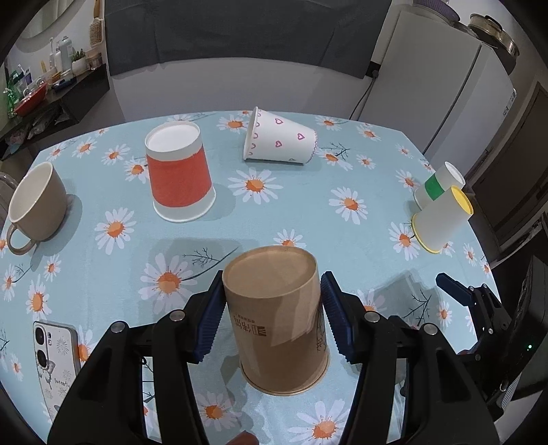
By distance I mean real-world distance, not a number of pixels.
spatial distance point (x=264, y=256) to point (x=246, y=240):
10.6 cm
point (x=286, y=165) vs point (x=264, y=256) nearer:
point (x=264, y=256)
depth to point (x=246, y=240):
22.1 cm
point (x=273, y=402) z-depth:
13.5 cm
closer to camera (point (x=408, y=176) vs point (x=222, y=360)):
point (x=222, y=360)
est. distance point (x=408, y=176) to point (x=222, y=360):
44.0 cm
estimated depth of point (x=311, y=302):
9.7 cm
